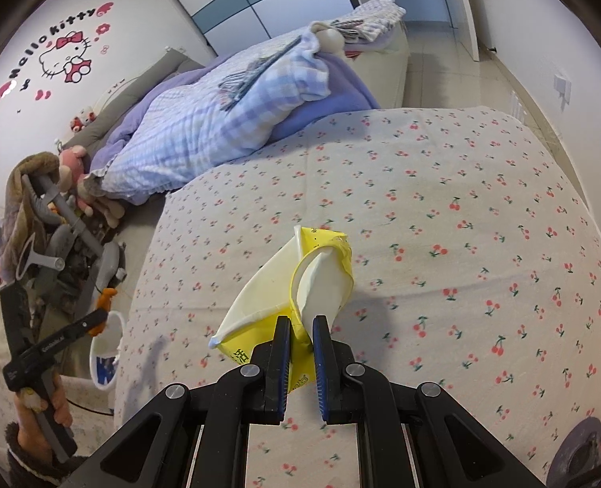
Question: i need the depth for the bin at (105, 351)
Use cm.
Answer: The camera is separated from the bin at (105, 351) by 42.3 centimeters.

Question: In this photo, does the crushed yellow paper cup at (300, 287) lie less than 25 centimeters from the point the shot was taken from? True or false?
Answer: true

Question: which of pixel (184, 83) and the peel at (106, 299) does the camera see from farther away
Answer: Given pixel (184, 83) and the peel at (106, 299), the farther one from the lens is pixel (184, 83).

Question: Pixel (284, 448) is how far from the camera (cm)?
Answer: From the viewpoint of this photo, pixel (284, 448) is 16.2 centimeters away.

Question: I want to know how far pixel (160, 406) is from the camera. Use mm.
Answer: Pixel (160, 406) has a depth from the camera of 50 millimeters.

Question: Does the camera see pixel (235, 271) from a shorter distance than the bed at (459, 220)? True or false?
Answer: false

